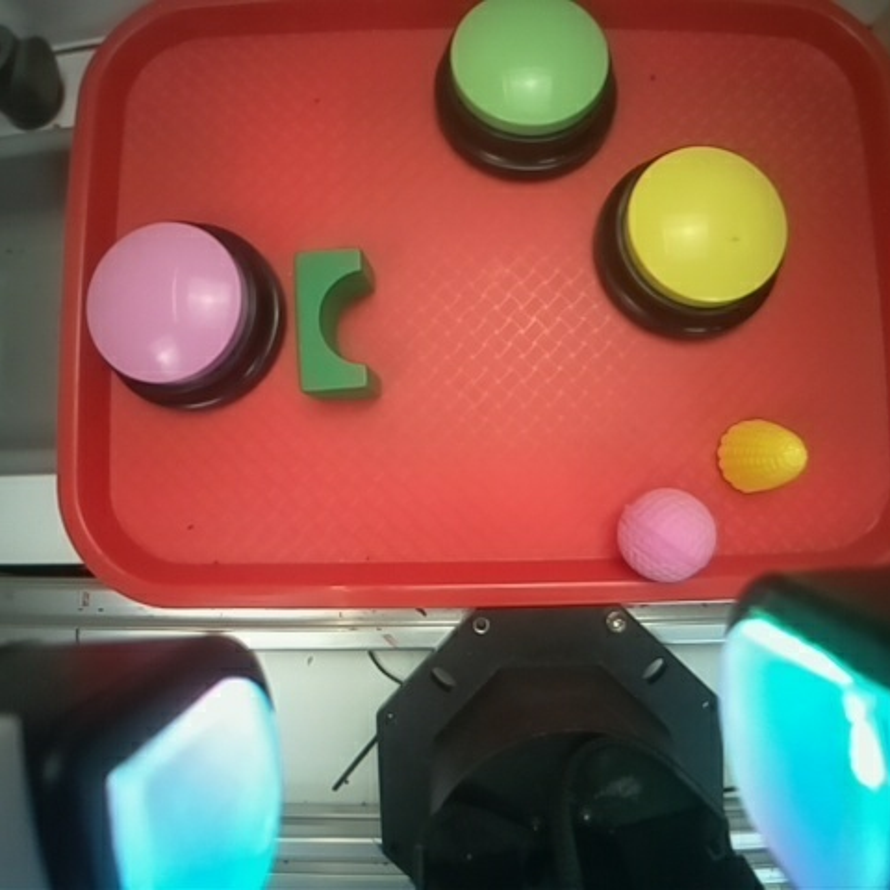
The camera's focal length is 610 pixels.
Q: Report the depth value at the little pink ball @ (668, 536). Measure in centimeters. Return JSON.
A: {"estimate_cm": 24.7}
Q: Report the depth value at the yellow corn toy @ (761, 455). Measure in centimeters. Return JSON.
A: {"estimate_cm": 25.4}
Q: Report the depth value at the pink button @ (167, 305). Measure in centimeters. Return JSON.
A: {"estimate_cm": 25.1}
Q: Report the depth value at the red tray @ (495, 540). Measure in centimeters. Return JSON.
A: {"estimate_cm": 28.3}
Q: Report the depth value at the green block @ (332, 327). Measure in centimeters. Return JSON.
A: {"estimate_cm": 27.3}
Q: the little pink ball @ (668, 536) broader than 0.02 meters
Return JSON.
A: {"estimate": true}
